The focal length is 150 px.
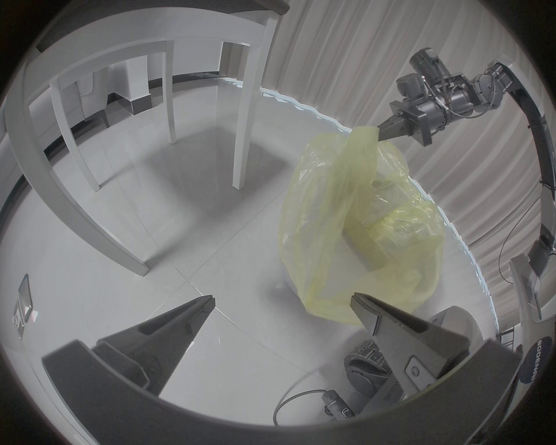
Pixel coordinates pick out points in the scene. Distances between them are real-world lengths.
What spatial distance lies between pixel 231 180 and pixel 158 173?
0.247 meters

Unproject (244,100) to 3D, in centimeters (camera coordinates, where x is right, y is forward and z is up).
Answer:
(-6.6, 23.7, 24.0)

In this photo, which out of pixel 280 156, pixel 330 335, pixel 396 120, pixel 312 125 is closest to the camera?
pixel 396 120

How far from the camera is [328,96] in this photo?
3.314 ft

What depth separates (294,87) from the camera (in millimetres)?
1109

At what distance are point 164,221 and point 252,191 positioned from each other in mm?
260

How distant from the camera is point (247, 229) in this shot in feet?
1.225

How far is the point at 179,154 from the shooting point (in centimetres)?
45.3

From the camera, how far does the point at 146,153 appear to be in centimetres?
41.6

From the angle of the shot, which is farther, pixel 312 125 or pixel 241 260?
pixel 312 125

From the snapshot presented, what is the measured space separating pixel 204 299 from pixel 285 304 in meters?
0.261

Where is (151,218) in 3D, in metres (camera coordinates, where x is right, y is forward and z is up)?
(-0.325, 0.312, 0.014)

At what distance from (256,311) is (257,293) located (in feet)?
0.124

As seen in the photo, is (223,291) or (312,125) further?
(312,125)

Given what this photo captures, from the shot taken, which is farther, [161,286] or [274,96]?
[274,96]

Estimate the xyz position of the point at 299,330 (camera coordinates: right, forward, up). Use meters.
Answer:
(0.046, 0.278, -0.230)

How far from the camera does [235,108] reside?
0.801 meters

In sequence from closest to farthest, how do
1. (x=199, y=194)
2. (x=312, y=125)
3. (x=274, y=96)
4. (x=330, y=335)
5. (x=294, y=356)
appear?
(x=294, y=356), (x=330, y=335), (x=199, y=194), (x=312, y=125), (x=274, y=96)

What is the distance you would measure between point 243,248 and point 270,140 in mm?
538

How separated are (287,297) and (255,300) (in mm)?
71

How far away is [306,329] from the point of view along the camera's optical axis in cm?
28.2

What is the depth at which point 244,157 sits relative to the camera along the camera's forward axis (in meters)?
0.350

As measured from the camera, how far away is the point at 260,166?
1.716ft
